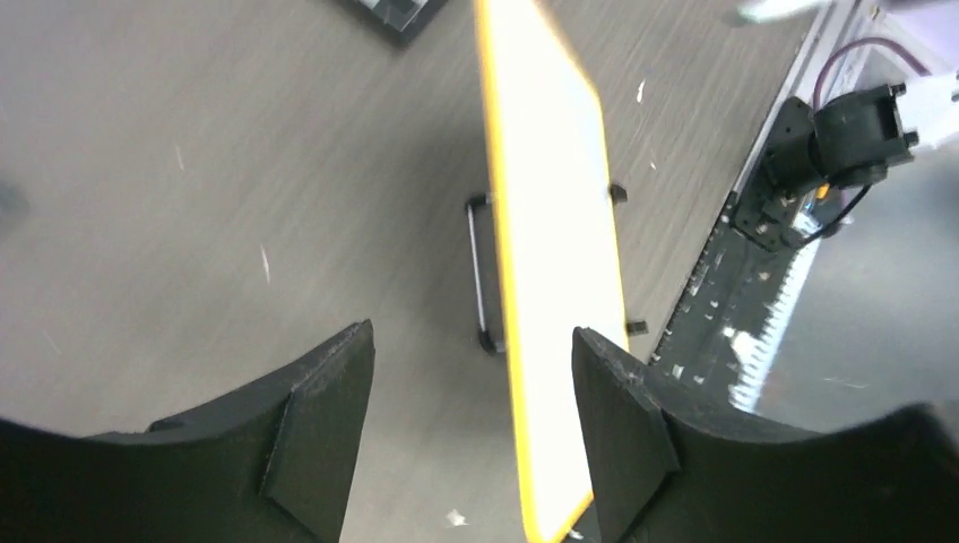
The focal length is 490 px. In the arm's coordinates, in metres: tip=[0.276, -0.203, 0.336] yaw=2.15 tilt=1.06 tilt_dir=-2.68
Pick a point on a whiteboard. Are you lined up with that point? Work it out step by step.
Whiteboard: at (561, 282)
Spot straight below the gripper: (403, 352)
Error right in the picture ≈ 0.091 m
Error up in the picture ≈ 0.044 m
Picture right, in the arm's axes = (cos(yaw), sin(yaw)) = (cos(2.15), sin(2.15)) = (-0.547, 0.837)
Picture up, in the arm's axes = (-sin(yaw), cos(yaw)) = (-0.837, -0.547)
Move = error right × picture right + error up × picture up = 0.091 × (-0.547, 0.837) + 0.044 × (-0.837, -0.547) = (-0.087, 0.052) m
Goal = tip + move = (0.276, -0.203) + (-0.087, 0.052) = (0.189, -0.151) m
Distance to move = √((-0.087)² + 0.052²) = 0.101 m
Lined up (within 0.02 m)? 0.101 ≥ 0.02, so no
